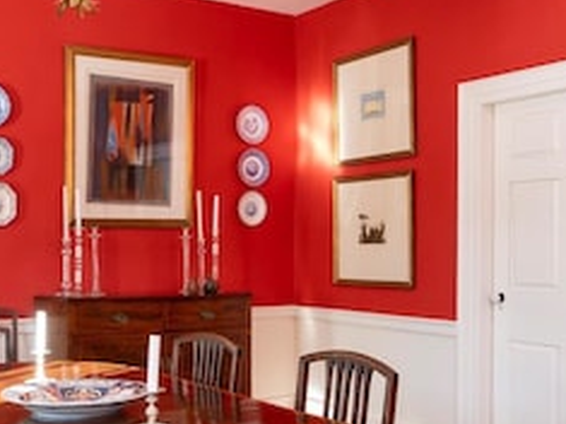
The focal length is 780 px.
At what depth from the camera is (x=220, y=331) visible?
4440 millimetres

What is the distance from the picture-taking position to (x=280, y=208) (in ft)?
17.6

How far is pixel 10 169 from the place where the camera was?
4292 mm

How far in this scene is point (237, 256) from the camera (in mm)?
5148

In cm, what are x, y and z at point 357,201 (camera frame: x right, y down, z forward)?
(45, -6, 493)

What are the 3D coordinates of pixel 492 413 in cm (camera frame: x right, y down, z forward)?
(112, 109, 430)

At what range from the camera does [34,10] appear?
4404 millimetres

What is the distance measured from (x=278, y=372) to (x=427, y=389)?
116cm

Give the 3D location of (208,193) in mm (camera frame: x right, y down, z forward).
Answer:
(-492, -111, 5040)

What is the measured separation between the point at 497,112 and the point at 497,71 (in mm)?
234

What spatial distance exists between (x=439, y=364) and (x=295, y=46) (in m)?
2.40

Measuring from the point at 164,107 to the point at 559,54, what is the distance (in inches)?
88.6

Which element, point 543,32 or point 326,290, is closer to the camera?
point 543,32

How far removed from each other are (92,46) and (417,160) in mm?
1999

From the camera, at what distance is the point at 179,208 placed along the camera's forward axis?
4887mm

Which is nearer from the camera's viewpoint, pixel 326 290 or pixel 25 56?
pixel 25 56

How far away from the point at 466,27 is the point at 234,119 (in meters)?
1.58

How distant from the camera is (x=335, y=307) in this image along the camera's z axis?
5101 mm

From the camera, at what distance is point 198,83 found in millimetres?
5028

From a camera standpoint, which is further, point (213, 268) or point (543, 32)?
point (213, 268)

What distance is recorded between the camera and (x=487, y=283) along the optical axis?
4287mm
